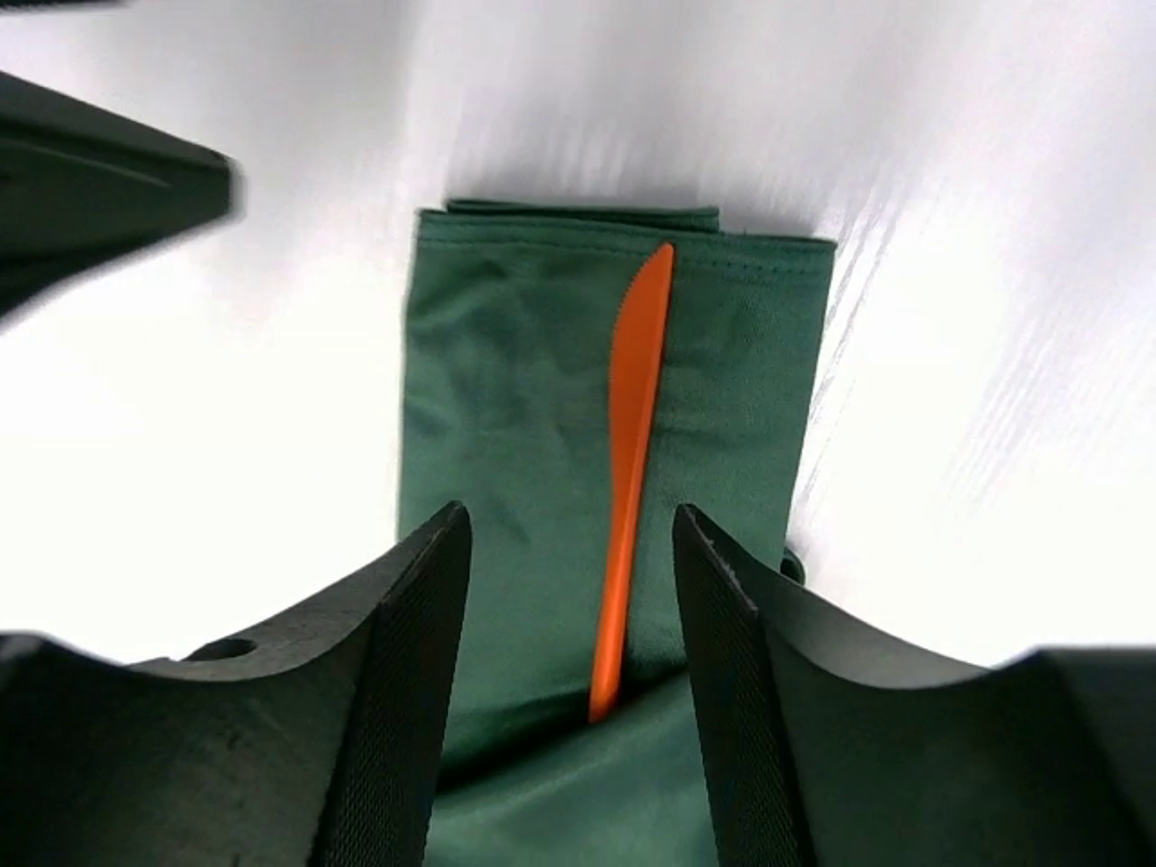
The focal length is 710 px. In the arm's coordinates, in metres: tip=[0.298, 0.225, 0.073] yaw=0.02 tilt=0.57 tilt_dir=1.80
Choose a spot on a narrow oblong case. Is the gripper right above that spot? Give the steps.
Narrow oblong case: pixel (515, 434)
Spot straight below the gripper: (589, 456)
Error right in the image: about -0.020 m
Error up in the image: about 0.004 m
Image right, in the arm's axes = (cos(yaw), sin(yaw)) = (cos(0.02), sin(0.02)) = (1.000, 0.020)
Image up, in the arm's axes = (-sin(yaw), cos(yaw)) = (-0.020, 1.000)
Move = error right * image right + error up * image up = -0.020 * (1.000, 0.020) + 0.004 * (-0.020, 1.000) = (-0.020, 0.004) m
Target = tip + move = (0.298, 0.225) + (-0.020, 0.004) = (0.278, 0.229) m
Length of the move = sqrt((-0.020)^2 + 0.004^2) = 0.02040 m
Lined up (within 0.02 m)? 0.02040 >= 0.02, so no
